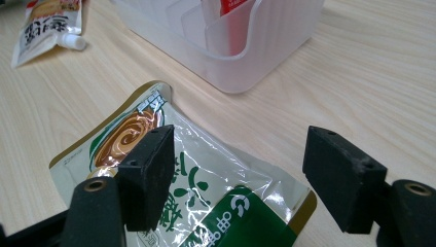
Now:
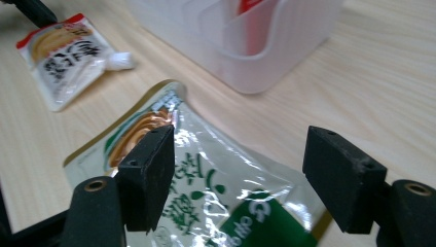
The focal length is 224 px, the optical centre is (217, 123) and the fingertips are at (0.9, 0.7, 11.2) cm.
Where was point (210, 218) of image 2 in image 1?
[192, 214]
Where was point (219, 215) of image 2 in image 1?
[201, 211]
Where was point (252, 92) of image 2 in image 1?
[236, 91]
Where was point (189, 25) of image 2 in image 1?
[174, 26]
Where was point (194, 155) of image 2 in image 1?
[178, 154]
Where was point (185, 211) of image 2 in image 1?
[169, 208]
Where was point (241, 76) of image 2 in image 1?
[224, 76]
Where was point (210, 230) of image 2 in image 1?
[192, 225]
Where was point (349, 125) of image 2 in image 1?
[329, 122]
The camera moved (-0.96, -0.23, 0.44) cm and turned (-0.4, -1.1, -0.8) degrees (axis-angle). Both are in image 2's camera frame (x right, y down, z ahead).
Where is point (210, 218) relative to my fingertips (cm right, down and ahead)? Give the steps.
Same point in image 1: (192, 214)
Lens distortion: small
Corrected for the turn = (192, 214) rotated by (0.4, 1.1, 0.8) degrees = (195, 212)
Disparity in x = 195 - 210 = -15 px
Pixels from centre = 195 - 217 = -22 px
Depth = (focal length · move right - pixels from centre · move ahead) / disparity = (224 · (-0.96) - (-22) · 0.44) / (-15) = (-215.04 - (-9.68)) / (-15) = -205.36 / (-15) = 13.7 cm
Right of the camera = (x - centre x) · depth / focal length = (210 - 217) · 13.7 / 224 = -0.4 cm
Down from the camera = (y - centre y) · depth / focal length = (218 - 123) · 13.7 / 224 = 5.8 cm
From the fingertips = (right, down, depth) - fingertips = (-0.4, 5.8, 13.7) - (0.9, 0.7, 11.2) = (-1.3, 5.1, 2.5) cm
Between the fingers? no
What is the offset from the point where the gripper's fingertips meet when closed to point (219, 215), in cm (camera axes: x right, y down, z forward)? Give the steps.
Same point in image 1: (201, 211)
Lens distortion: small
Corrected for the turn = (201, 211) rotated by (0.4, 1.1, 0.8) degrees = (204, 209)
Disparity in x = 204 - 219 = -15 px
Pixels from centre = 204 - 217 = -13 px
Depth = (focal length · move right - pixels from centre · move ahead) / disparity = (224 · (-0.96) - (-13) · 0.44) / (-15) = (-215.04 - (-5.72)) / (-15) = -209.32 / (-15) = 14.0 cm
Right of the camera = (x - centre x) · depth / focal length = (219 - 217) · 14.0 / 224 = 0.1 cm
Down from the camera = (y - centre y) · depth / focal length = (215 - 123) · 14.0 / 224 = 5.8 cm
From the fingertips = (right, down, depth) - fingertips = (0.1, 5.8, 14.0) - (0.9, 0.7, 11.2) = (-0.8, 5.1, 2.8) cm
Between the fingers? no
